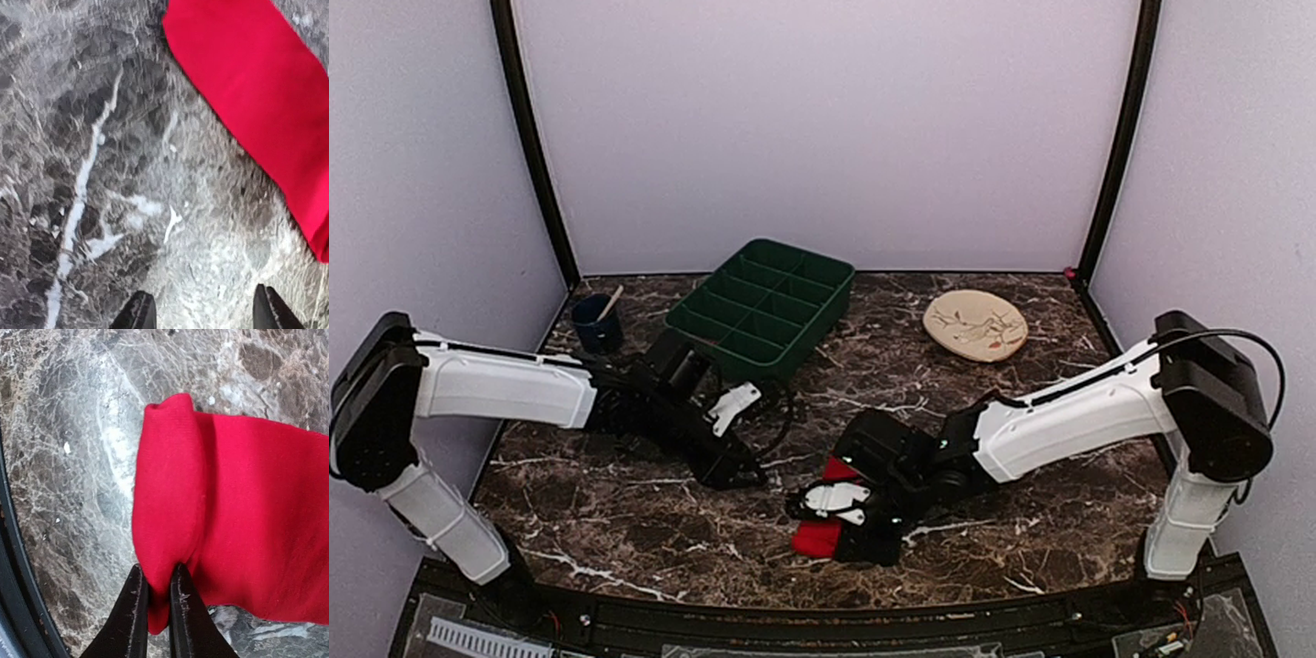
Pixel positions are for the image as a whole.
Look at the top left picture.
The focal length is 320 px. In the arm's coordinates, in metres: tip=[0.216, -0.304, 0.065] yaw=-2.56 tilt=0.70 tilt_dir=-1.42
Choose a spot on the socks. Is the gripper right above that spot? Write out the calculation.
Socks: at (269, 97)
Where the gripper would land: (163, 265)
Gap right in the picture ≈ 0.059 m
Gap up in the picture ≈ 0.089 m
Picture right, in the arm's axes = (cos(yaw), sin(yaw)) = (cos(-2.56), sin(-2.56)) = (-0.836, -0.549)
Picture up, in the arm's axes = (-sin(yaw), cos(yaw)) = (0.549, -0.836)
Move = gap right × picture right + gap up × picture up = 0.059 × (-0.836, -0.549) + 0.089 × (0.549, -0.836) = (0.000, -0.107) m
Target = tip + move = (0.216, -0.304) + (0.000, -0.107) = (0.216, -0.411) m
Length of the move = √(0.000² + (-0.107)²) = 0.107 m
Lined up (within 0.02 m)? 0.107 ≥ 0.02, so no
